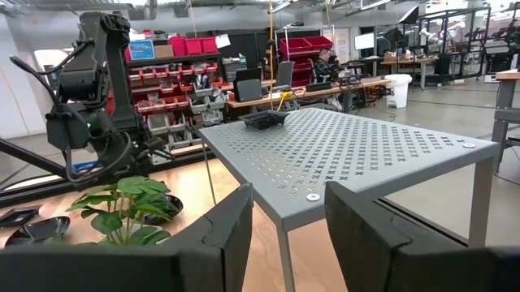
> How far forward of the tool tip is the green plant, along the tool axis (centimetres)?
16.9 cm
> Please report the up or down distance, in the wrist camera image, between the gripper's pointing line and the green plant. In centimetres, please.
down by 10.8 cm
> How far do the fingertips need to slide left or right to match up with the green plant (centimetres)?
left by 15.8 cm
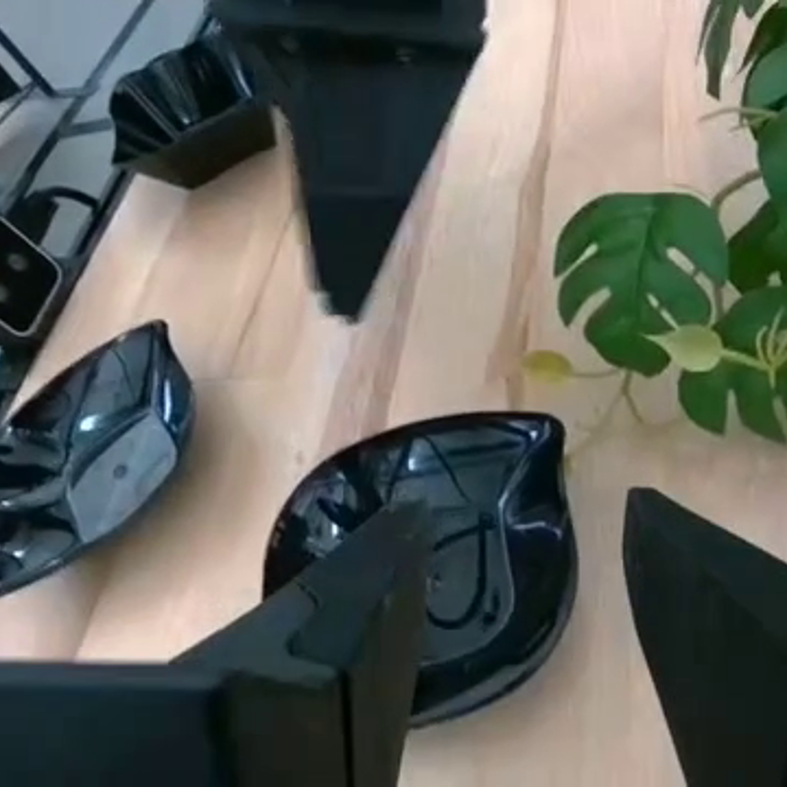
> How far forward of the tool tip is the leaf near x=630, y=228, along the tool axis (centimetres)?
9.0 cm
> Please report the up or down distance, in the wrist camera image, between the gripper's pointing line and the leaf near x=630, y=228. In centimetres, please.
up by 3.2 cm
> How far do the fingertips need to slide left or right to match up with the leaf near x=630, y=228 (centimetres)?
right by 3.5 cm
